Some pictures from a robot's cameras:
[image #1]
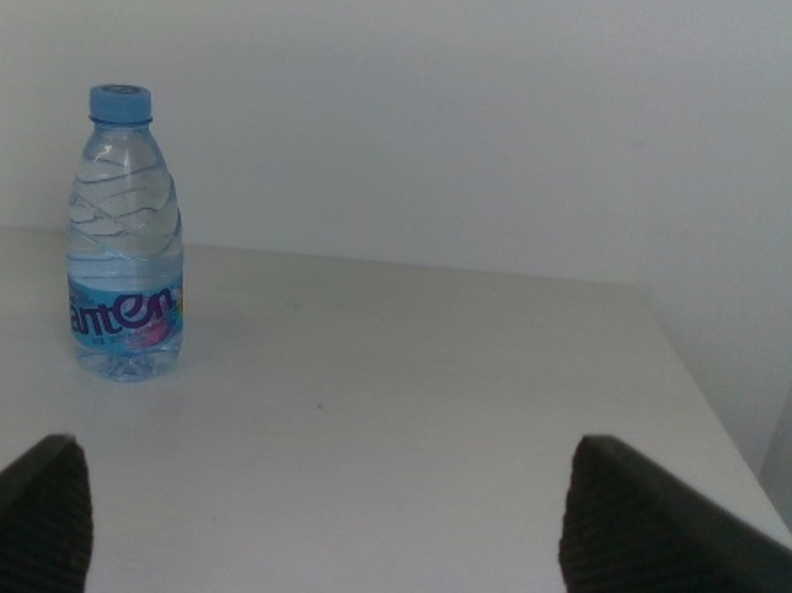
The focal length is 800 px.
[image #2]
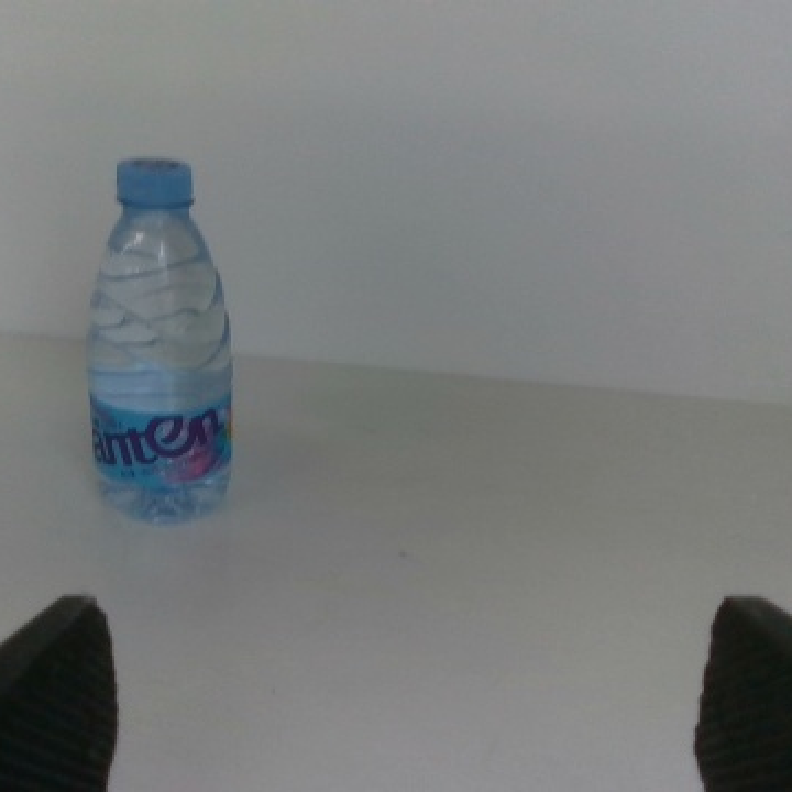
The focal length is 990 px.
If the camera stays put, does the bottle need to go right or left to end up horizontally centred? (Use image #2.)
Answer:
right
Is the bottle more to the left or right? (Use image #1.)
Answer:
left
